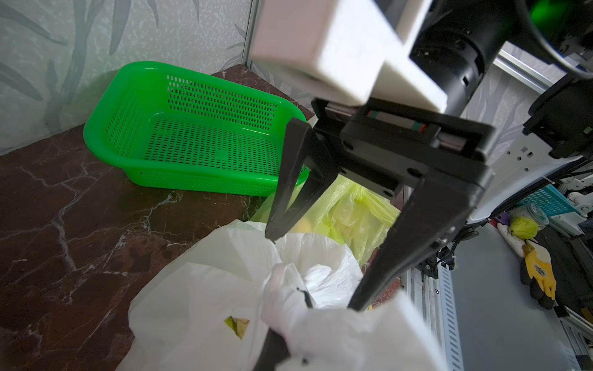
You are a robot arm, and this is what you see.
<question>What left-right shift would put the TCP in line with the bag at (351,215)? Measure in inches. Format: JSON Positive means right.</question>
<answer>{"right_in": 4.1}</answer>
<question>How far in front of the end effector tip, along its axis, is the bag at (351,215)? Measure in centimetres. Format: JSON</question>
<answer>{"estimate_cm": 25.9}</answer>
